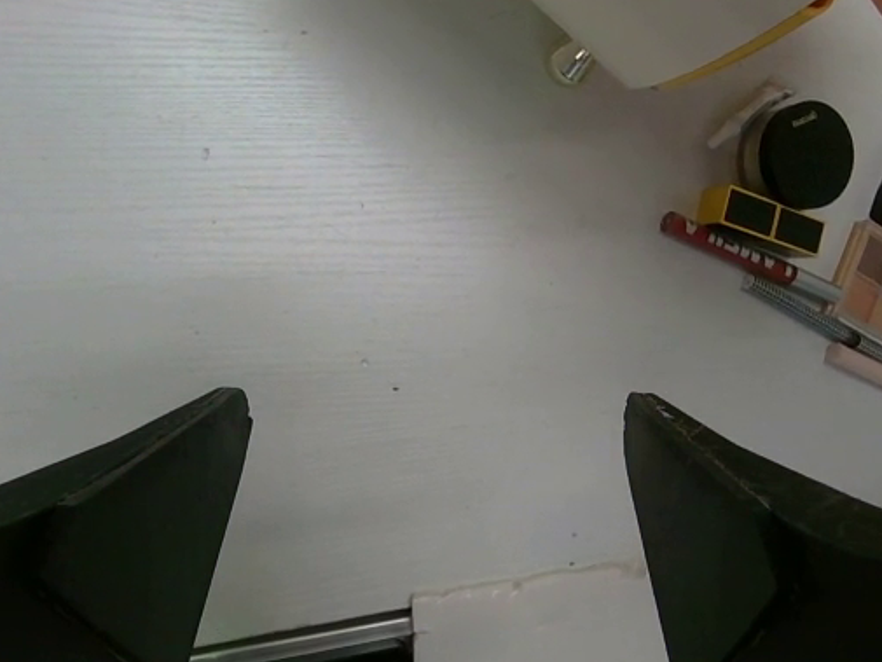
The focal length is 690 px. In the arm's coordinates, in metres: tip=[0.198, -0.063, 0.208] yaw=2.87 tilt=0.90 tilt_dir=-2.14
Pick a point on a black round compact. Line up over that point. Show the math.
Black round compact: pixel (797, 147)
Spot straight below the gripper: (309, 348)
Offset right in the image ≈ 0.270 m
Offset up in the image ≈ 0.112 m
Image right, in the arm's axes = (cos(yaw), sin(yaw)) = (cos(2.87), sin(2.87)) = (-0.963, 0.268)
Image up, in the arm's axes = (-sin(yaw), cos(yaw)) = (-0.268, -0.963)
Move = offset right · image right + offset up · image up = 0.270 · (-0.963, 0.268) + 0.112 · (-0.268, -0.963) = (-0.290, -0.035) m
Goal = tip + move = (0.198, -0.063) + (-0.290, -0.035) = (-0.092, -0.098) m
Distance to move = √((-0.290)² + (-0.035)²) = 0.292 m
Lined up to begin with (within 0.02 m)? 0.292 ≥ 0.02, so no
